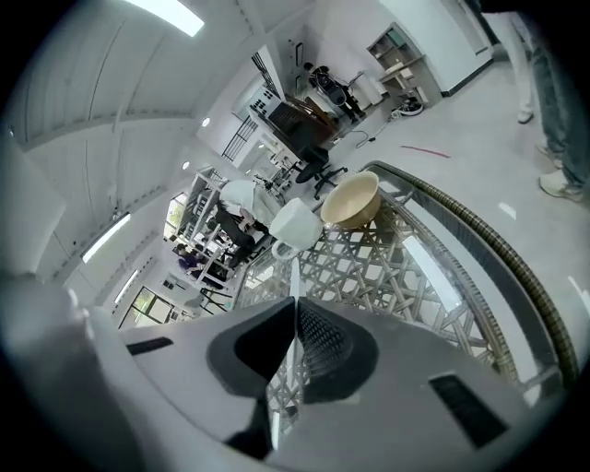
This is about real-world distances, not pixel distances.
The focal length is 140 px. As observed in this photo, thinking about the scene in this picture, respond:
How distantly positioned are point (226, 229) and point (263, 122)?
12.941 ft

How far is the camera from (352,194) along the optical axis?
0.824 feet

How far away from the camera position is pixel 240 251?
2.24 metres

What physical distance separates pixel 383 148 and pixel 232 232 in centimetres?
263.9

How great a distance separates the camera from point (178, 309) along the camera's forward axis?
144.06 inches

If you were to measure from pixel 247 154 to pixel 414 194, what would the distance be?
899.2cm

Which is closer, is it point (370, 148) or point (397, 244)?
point (397, 244)

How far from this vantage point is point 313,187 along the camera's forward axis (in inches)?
101.41

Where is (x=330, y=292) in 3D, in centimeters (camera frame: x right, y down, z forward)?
(5.2, 10.1, 21.4)

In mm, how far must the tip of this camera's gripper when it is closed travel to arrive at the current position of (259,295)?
320

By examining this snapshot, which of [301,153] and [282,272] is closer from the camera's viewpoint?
[282,272]

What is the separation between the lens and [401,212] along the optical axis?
0.19m

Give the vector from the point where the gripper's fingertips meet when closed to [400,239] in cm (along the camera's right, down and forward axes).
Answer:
(15.2, -4.1, 6.6)

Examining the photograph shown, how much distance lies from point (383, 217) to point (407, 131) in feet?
7.14

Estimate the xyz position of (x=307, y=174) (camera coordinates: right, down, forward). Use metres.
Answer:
(0.125, -0.788, 1.888)

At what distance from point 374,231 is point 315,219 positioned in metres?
0.12

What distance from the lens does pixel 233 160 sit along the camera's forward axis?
7.41 metres

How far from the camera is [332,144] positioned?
2.59m

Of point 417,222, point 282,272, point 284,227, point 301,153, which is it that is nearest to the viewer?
point 417,222

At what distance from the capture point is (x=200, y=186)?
99.49 inches

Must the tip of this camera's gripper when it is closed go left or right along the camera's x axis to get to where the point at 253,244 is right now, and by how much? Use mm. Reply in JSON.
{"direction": "left", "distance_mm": 759}

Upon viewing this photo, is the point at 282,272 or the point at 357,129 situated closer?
the point at 282,272

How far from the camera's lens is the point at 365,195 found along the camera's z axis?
22.7cm

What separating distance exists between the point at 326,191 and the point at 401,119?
1824mm

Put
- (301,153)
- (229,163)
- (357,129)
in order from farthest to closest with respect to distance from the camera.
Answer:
1. (229,163)
2. (357,129)
3. (301,153)

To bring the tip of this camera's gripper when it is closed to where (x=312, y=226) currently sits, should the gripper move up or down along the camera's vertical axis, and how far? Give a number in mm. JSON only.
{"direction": "up", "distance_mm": 62}

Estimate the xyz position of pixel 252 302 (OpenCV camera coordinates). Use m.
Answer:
(-0.140, 0.218, 0.382)
